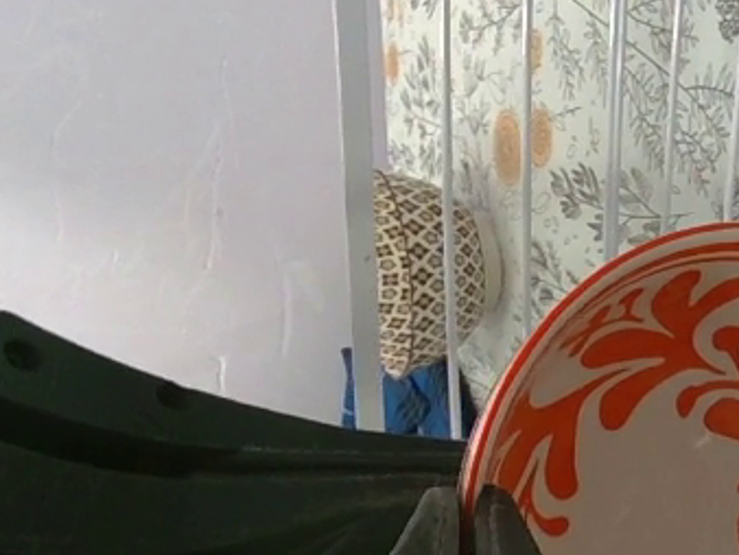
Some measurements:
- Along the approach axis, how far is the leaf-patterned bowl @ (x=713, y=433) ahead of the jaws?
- approx. 4.0cm
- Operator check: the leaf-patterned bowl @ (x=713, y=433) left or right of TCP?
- right
